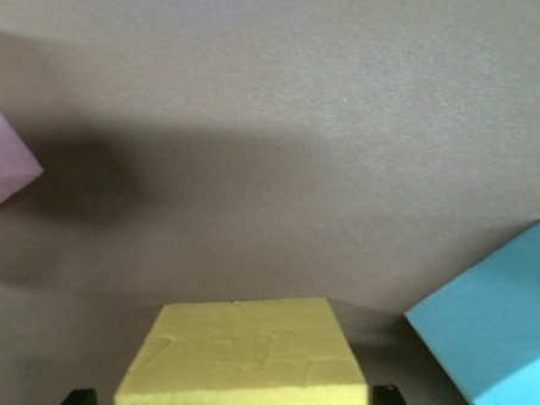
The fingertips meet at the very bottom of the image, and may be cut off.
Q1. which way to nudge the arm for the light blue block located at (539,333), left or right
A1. Right

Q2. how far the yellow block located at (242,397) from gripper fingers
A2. 58 mm

